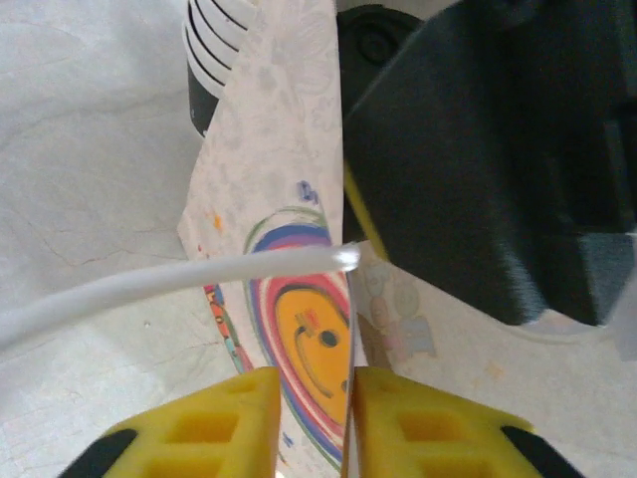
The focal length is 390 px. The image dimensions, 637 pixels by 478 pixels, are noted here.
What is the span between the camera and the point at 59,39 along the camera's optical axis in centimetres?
31.7

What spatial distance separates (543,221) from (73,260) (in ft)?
1.014

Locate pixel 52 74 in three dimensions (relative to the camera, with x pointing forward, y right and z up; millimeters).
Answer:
(309, -208, 133)

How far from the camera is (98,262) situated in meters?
0.291

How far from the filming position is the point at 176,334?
0.299 metres

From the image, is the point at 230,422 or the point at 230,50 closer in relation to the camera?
the point at 230,422

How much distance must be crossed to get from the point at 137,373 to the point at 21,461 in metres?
0.082

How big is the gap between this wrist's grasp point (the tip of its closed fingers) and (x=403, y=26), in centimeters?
12.4

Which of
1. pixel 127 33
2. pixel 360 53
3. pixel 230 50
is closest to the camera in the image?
pixel 360 53

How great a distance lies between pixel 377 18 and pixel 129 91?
0.267m

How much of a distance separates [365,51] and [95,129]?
268mm

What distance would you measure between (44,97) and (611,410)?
616 mm

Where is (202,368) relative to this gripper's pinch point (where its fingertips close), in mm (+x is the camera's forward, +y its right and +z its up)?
(208, -86, -64)

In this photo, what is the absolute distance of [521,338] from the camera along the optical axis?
1.300 ft

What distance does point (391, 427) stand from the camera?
64 millimetres

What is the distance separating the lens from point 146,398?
0.926ft

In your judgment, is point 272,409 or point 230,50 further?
point 230,50

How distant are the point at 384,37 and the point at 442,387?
12.70 inches

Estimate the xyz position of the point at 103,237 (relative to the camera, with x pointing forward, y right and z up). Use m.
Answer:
(0.296, -0.160, 0.002)

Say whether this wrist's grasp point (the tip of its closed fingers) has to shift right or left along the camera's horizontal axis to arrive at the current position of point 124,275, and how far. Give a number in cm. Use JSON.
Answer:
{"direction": "left", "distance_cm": 14.3}

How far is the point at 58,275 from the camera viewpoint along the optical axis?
0.918 ft

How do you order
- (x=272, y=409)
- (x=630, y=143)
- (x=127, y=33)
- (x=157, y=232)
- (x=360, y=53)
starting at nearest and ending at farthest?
(x=630, y=143) → (x=272, y=409) → (x=360, y=53) → (x=157, y=232) → (x=127, y=33)

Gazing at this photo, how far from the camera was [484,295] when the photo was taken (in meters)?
0.076

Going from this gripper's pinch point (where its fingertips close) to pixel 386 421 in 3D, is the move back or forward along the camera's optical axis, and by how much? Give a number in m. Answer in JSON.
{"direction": "back", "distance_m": 0.027}

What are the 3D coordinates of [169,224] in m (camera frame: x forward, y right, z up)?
(0.316, -0.116, 0.013)

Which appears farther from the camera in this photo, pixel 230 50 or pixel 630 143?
pixel 230 50

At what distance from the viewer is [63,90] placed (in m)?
0.309
